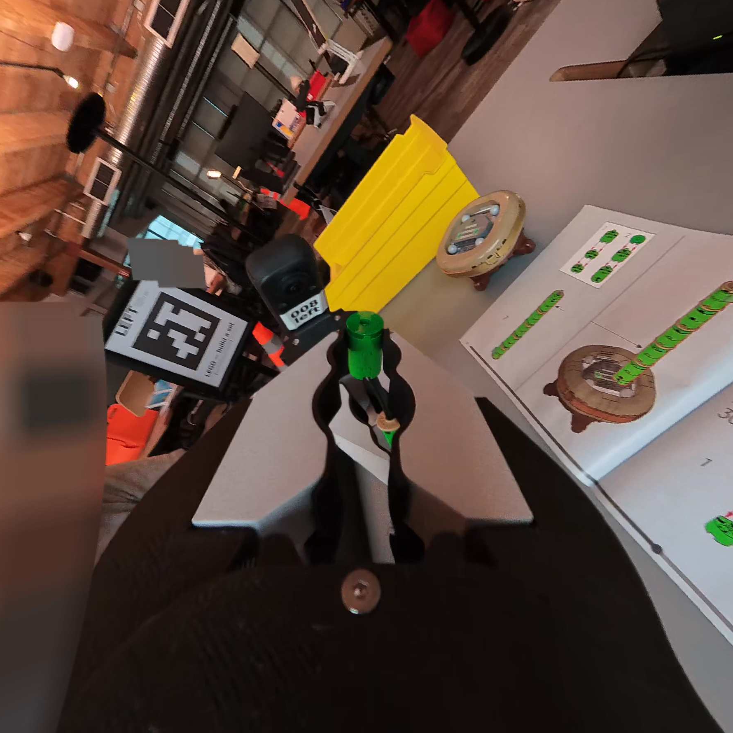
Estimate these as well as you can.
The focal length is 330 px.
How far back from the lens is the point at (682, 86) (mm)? Approx. 290 millimeters
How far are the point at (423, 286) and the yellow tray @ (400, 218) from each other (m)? Approx. 0.100 meters
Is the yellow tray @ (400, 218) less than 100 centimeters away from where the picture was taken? Yes
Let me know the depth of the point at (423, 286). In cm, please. Approx. 47.7 centimeters
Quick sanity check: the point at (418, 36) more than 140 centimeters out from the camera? Yes
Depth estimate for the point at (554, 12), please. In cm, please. Approx. 51.3 centimeters
